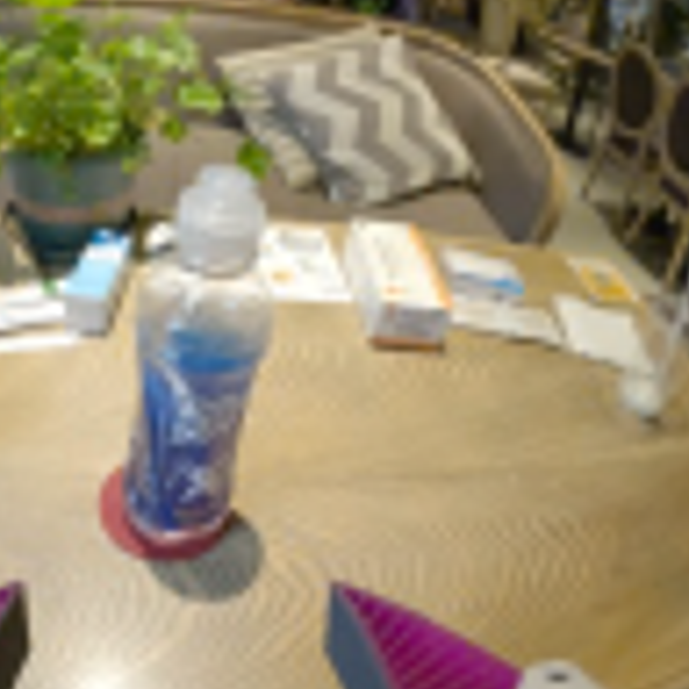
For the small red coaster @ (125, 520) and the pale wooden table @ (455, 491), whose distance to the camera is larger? The pale wooden table.
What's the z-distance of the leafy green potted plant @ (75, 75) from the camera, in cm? 47.8 cm.
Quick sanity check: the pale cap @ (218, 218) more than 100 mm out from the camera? Yes.
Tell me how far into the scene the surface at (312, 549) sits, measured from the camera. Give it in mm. 405 mm.
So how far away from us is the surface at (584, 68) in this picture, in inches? 165.6 in.
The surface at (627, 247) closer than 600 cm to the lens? Yes.
